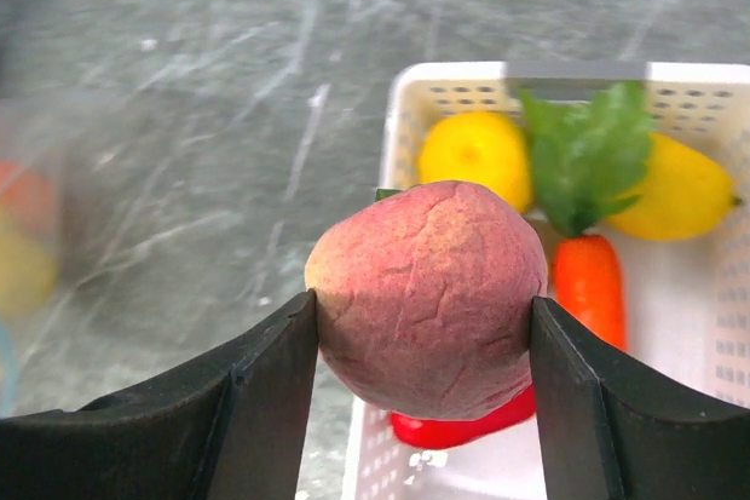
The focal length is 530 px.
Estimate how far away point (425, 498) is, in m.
0.352
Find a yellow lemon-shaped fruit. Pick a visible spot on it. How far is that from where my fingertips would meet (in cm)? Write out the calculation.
Where the fingertips would meet: at (429, 307), depth ≈ 14.9 cm
Yellow lemon-shaped fruit: at (473, 151), depth ≈ 30.7 cm
Forward = object depth - fingertip depth = 30.7 - 14.9 = 15.8 cm
Right of the fingertips ≈ 2.0 cm
Down from the fingertips ≈ -7.1 cm
Total distance = √(forward² + right² + down²) = √(15.8² + 2.0² + (-7.1)²) = 17.4 cm
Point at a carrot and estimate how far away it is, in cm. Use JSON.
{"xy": [588, 270], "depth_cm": 30.8}
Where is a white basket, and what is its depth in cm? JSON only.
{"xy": [467, 488], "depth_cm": 34.8}
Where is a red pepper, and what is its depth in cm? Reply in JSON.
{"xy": [434, 436], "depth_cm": 28.9}
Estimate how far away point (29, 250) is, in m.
0.400
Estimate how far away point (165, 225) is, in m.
0.427
